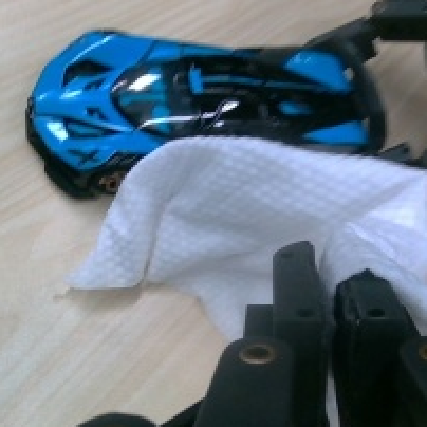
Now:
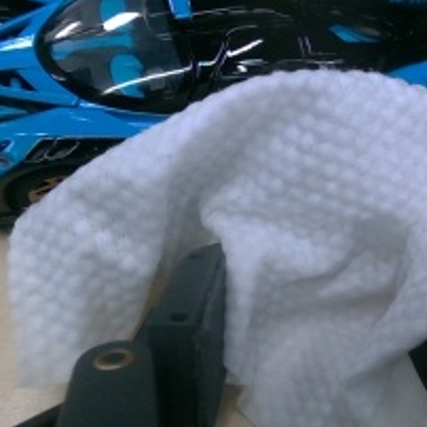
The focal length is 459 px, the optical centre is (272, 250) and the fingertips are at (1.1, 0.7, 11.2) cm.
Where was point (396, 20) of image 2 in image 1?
[320, 101]
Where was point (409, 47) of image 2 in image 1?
[326, 117]
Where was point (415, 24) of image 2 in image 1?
[331, 103]
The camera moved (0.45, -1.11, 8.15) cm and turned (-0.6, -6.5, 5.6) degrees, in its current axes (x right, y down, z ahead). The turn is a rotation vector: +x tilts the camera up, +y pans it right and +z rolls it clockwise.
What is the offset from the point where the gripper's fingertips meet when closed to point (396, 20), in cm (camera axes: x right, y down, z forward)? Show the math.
Match in image 1: (320, 101)
Lens distortion: small
With the camera's turn undone = (320, 101) rotated by (0.6, 6.5, -5.6) degrees = (358, 86)
Disparity in y = 86 - 20 = 66 px
Pixels from centre = 86 - 250 = -164 px
Depth = (focal length * move down - pixels from centre * move ahead) / disparity = (459 * (-1.11) - (-164) * 8.15) / 66 = (-509.49 - (-1336.6)) / 66 = 827.11 / 66 = 12.5 cm
Right of the camera = (x - centre x) * depth / focal length = (396 - 272) * 12.5 / 459 = 3.4 cm
Down from the camera = (y - centre y) * depth / focal length = (20 - 250) * 12.5 / 459 = -6.3 cm
From the fingertips = (right, down, depth) - fingertips = (3.4, -6.3, 12.5) - (1.1, 0.7, 11.2) = (2.3, -7.0, 1.3) cm
Between the fingers? no
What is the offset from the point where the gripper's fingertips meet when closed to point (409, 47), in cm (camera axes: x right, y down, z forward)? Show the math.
Match in image 1: (326, 117)
Lens distortion: small
With the camera's turn undone = (326, 117) rotated by (0.6, 6.5, -5.6) degrees = (366, 102)
Disparity in y = 102 - 47 = 55 px
Pixels from centre = 102 - 250 = -148 px
Depth = (focal length * move down - pixels from centre * move ahead) / disparity = (459 * (-1.11) - (-148) * 8.15) / 55 = (-509.49 - (-1206.2)) / 55 = 696.71 / 55 = 12.7 cm
Right of the camera = (x - centre x) * depth / focal length = (409 - 272) * 12.7 / 459 = 3.8 cm
Down from the camera = (y - centre y) * depth / focal length = (47 - 250) * 12.7 / 459 = -5.6 cm
From the fingertips = (right, down, depth) - fingertips = (3.8, -5.6, 12.7) - (1.1, 0.7, 11.2) = (2.7, -6.3, 1.5) cm
Between the fingers? no
